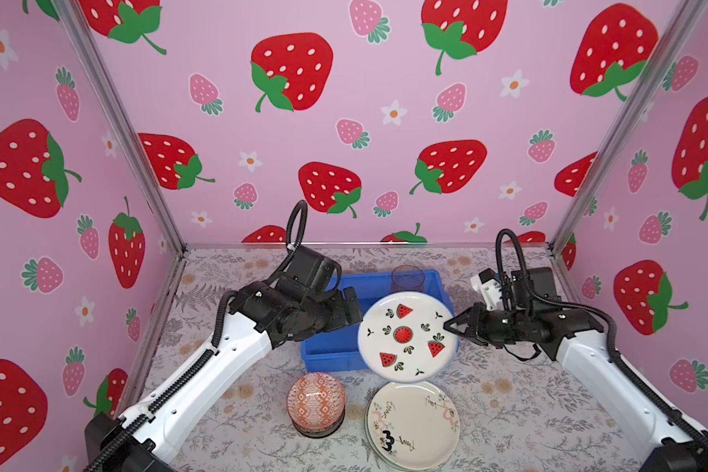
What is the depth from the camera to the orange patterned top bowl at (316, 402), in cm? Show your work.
True size ≈ 11.8 cm
Edges: (295, 423), (337, 381)
Size in pixels = √((337 − 295)² + (423 − 381)²) = 59 px
Focal length ≈ 400 px
Depth = focal length × true size ÷ size in pixels = 400 × 11.8 ÷ 59 = 80.0 cm
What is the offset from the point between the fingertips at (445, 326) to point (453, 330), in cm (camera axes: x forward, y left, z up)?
-2.8, -0.7, -0.5
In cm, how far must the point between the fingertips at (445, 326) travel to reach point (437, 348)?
5.1
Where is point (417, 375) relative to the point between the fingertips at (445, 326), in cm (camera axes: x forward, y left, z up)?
-4.4, 6.6, -9.2
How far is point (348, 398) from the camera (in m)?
0.930
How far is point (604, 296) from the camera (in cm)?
106.5
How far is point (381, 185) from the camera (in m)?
1.118
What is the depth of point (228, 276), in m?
1.163
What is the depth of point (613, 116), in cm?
95.8
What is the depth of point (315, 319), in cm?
63.4
